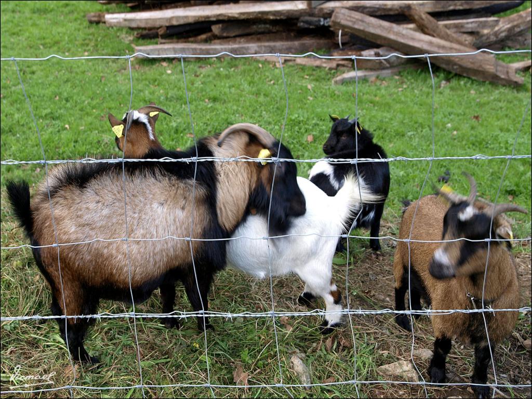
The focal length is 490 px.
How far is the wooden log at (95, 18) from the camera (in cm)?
1043.8
